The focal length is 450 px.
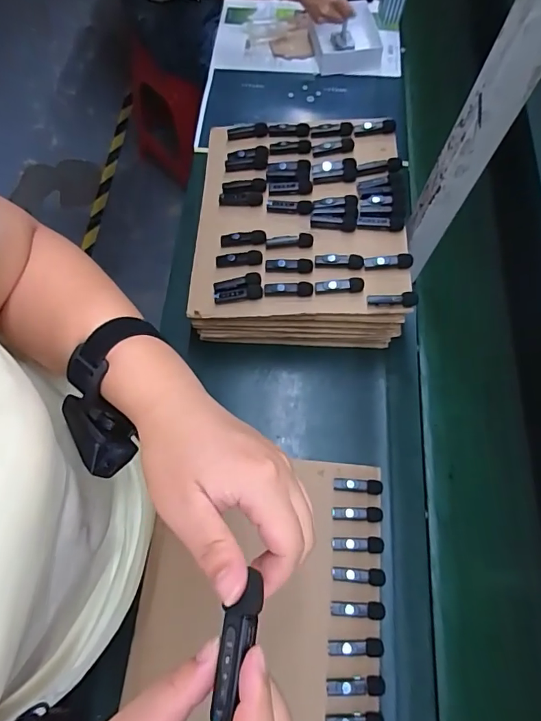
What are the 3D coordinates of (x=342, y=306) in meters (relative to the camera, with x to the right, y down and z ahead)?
(0.096, -0.075, 0.597)

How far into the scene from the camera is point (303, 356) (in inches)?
27.86

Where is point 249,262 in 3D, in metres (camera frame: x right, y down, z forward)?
(-0.029, -0.138, 0.625)

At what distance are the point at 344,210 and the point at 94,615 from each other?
1.811 feet

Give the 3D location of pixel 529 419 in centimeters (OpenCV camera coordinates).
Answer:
(40.7, 8.9, 71.2)

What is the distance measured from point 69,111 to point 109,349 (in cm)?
193.4

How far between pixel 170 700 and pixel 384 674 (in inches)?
16.93

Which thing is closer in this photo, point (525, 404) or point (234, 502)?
point (234, 502)

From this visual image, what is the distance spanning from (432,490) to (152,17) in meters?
1.33

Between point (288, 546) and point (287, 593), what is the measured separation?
1.343ft

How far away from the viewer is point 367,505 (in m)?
0.61

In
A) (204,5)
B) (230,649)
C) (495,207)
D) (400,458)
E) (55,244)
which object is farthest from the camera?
(204,5)

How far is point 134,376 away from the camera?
0.28m

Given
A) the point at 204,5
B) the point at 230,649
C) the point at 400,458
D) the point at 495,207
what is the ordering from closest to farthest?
the point at 230,649, the point at 495,207, the point at 400,458, the point at 204,5

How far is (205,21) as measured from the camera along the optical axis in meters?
1.13

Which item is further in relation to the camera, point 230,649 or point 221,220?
point 221,220

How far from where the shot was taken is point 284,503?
0.24m

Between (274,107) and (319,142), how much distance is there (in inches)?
11.79

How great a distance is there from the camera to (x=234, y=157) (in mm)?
687

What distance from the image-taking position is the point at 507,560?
69.8 centimetres

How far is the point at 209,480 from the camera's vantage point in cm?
23.5

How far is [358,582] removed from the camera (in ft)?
1.90

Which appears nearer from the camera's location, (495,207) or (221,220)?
(495,207)
